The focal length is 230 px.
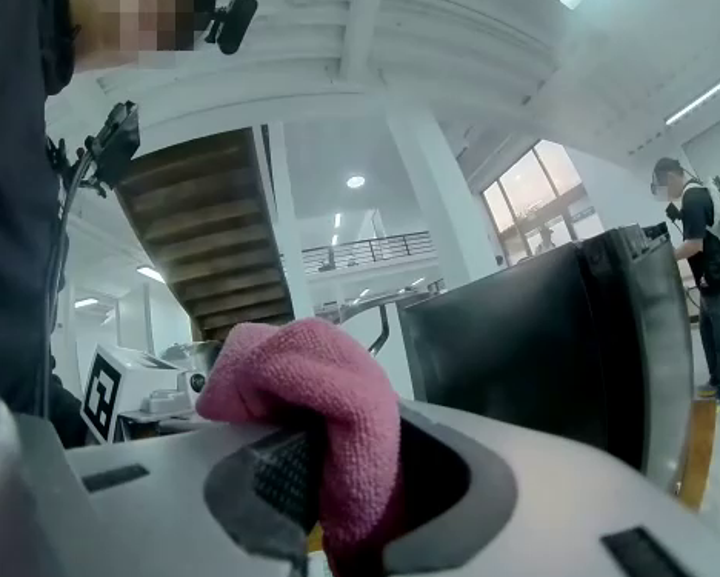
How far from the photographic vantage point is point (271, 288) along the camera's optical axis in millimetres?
2758

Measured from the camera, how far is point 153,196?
158.7 centimetres

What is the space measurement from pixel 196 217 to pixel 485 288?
243.6 cm

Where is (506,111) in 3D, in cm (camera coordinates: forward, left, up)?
(165.2, -137.3, 166.4)

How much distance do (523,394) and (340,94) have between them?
6.084 feet

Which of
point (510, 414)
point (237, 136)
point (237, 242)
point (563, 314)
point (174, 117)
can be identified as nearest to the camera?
point (563, 314)

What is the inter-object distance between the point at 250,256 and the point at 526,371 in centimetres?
257.4

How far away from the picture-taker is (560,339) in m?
0.18

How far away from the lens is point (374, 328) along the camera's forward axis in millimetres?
1504

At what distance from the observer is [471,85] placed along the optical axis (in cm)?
160.4

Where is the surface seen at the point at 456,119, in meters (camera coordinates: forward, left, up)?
(1.716, -0.852, 1.508)

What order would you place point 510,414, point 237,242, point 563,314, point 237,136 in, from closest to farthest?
point 563,314
point 510,414
point 237,136
point 237,242

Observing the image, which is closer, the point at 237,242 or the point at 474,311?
the point at 474,311

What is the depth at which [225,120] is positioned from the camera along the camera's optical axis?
1.25 meters

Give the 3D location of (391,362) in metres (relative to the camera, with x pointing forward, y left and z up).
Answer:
(1.457, -0.204, -0.479)

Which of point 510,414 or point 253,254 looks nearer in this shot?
point 510,414

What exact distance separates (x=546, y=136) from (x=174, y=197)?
396.9cm

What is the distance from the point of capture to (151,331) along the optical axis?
2.50 metres

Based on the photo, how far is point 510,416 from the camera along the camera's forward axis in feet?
0.82

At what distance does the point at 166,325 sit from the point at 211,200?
1.94 metres

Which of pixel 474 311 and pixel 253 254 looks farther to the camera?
pixel 253 254

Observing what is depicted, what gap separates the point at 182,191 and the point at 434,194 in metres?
2.07

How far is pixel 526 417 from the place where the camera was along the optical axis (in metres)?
0.22
